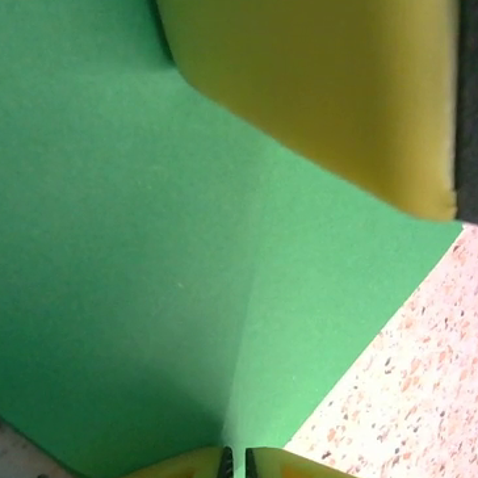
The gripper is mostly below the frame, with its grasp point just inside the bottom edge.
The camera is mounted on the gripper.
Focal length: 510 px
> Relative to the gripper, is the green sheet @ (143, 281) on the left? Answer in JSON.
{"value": true}
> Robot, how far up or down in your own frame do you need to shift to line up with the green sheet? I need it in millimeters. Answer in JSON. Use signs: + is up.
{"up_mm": 40}
